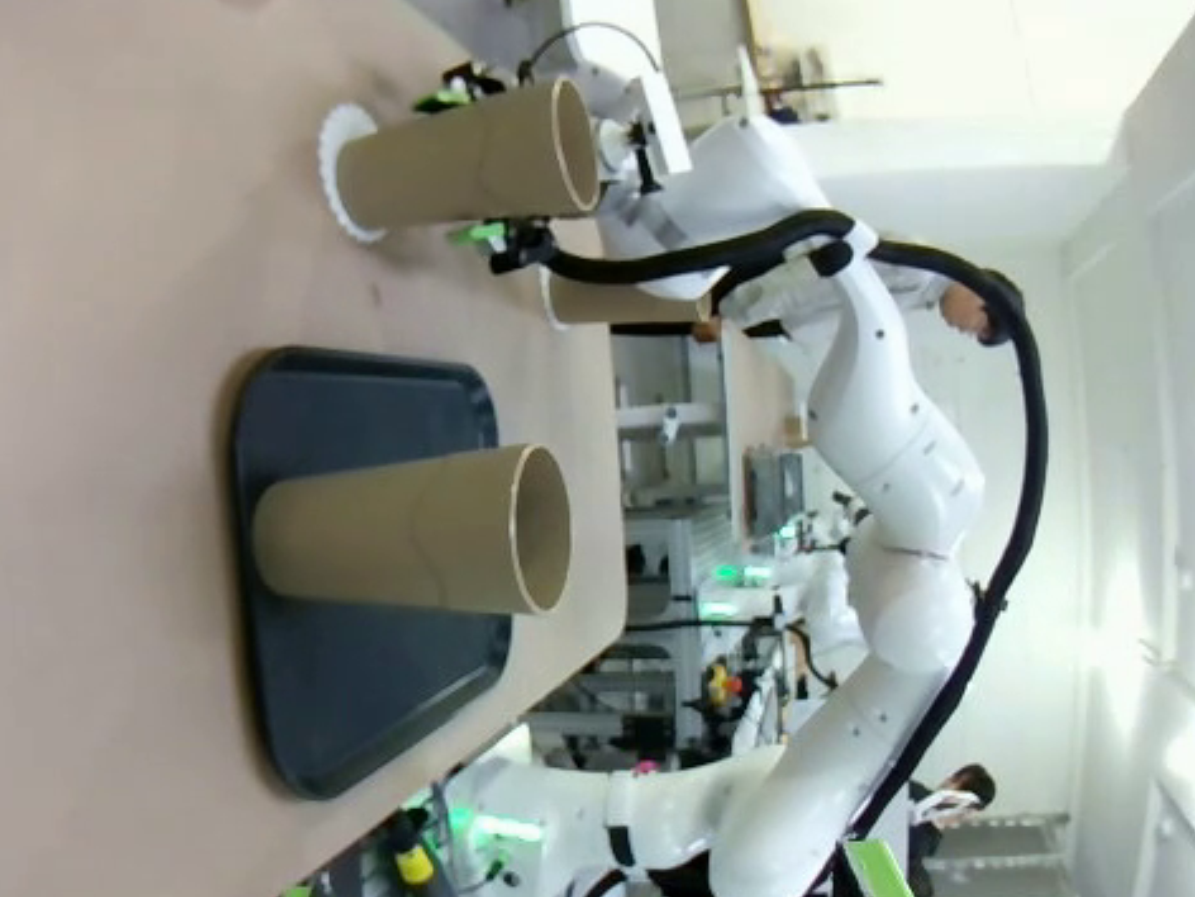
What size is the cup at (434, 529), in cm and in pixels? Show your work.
Physical span ≈ 17.3 cm
Edge pixels: (251, 529), (570, 529)
Span in the image = 570 - 251 = 319 px
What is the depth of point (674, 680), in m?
2.52
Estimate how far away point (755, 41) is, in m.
3.48
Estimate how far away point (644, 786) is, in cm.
103.1
